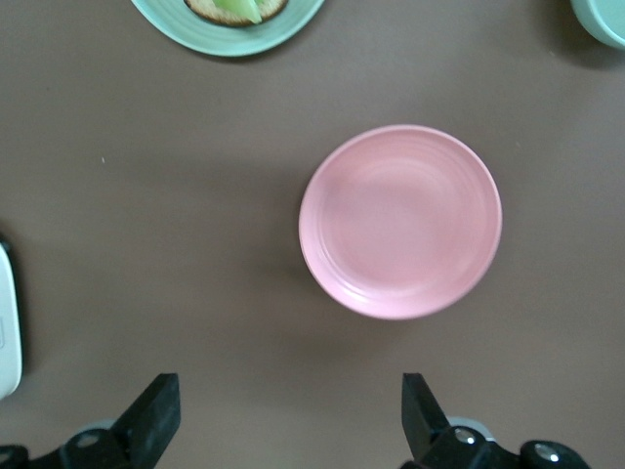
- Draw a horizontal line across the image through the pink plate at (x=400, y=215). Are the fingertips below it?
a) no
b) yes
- b
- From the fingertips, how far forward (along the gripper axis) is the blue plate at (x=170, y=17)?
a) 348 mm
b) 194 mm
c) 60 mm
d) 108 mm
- b
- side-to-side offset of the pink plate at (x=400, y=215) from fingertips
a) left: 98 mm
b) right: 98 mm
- b
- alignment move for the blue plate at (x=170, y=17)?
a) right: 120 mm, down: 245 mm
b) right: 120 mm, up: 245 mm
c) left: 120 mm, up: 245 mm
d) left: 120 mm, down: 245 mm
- c
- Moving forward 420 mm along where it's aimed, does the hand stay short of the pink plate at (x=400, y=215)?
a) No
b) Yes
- a
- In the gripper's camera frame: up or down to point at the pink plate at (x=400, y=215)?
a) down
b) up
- b
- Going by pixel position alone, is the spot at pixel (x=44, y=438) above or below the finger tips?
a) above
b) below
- b
